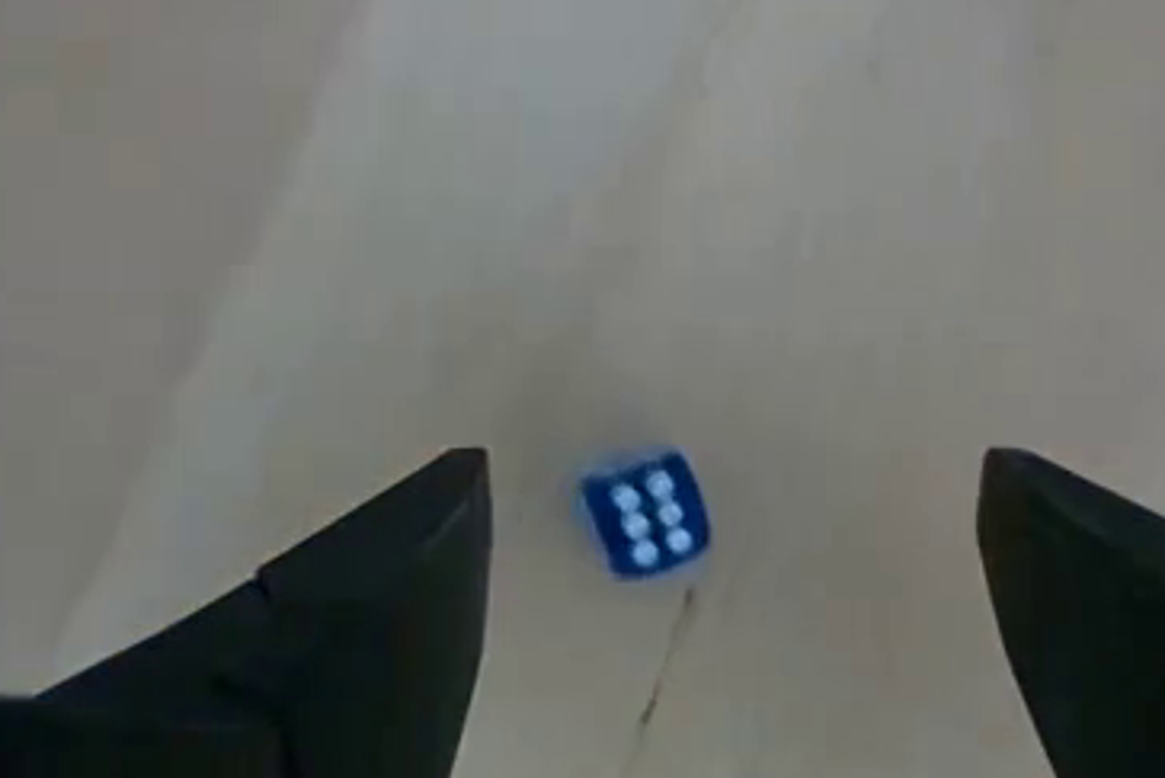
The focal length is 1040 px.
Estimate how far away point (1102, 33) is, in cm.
16.4
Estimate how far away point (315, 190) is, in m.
0.14
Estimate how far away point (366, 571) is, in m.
0.08
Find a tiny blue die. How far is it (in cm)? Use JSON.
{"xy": [651, 517], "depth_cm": 14.7}
